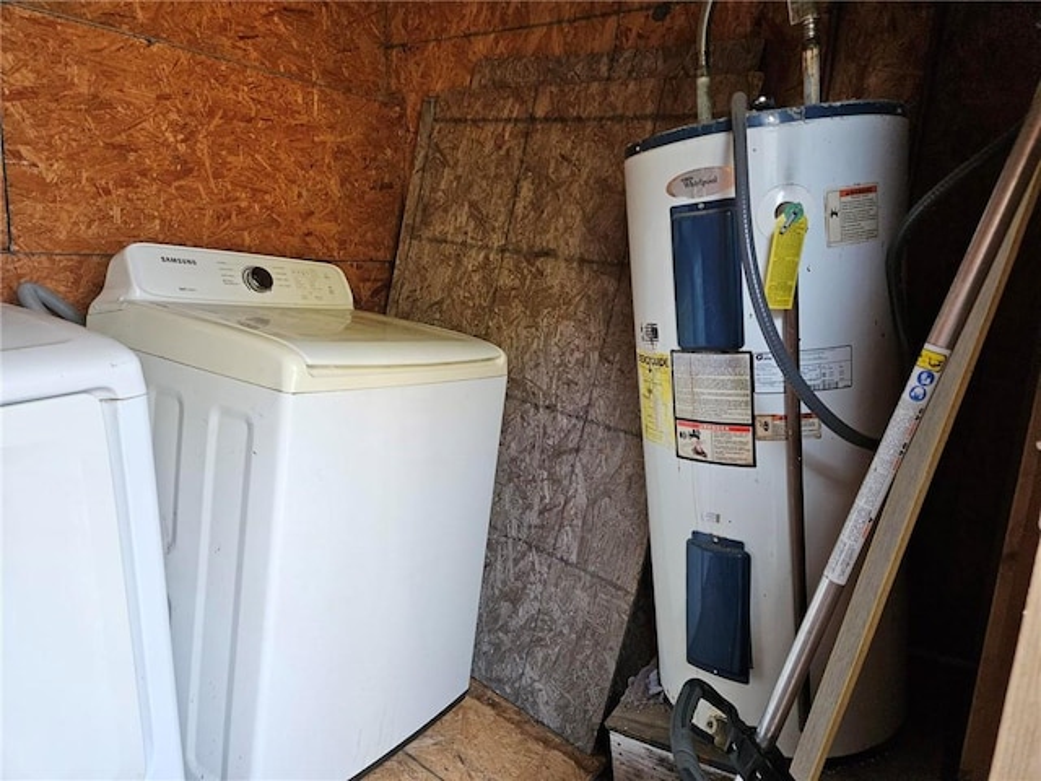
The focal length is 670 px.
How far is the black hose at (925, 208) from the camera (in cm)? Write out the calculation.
Edge pixels: (1019, 123), (903, 368)
Real size ≈ 43.2 cm
Size in the image = √((1019 - 903)² + (368 - 123)²) = 271 px
Depth = focal length · real size / size in the image = 670 · 43.2 / 271 = 106.8 cm
